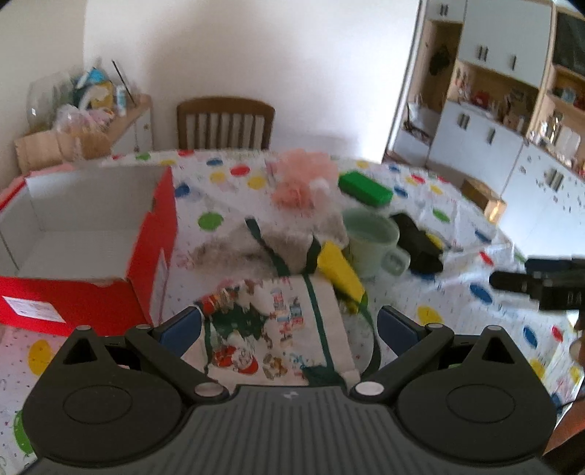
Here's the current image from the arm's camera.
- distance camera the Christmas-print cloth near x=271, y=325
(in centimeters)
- Maybe 26.6 centimeters.
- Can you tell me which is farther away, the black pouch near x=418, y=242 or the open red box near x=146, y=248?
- The black pouch is deeper.
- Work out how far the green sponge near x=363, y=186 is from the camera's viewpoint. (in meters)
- Somewhere near 0.541 meters.
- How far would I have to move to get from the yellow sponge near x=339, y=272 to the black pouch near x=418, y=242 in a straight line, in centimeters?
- Around 19.1 centimeters.
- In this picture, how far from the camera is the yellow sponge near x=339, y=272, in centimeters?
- 30.7 centimeters from the camera.
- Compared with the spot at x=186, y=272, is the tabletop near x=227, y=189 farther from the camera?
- yep
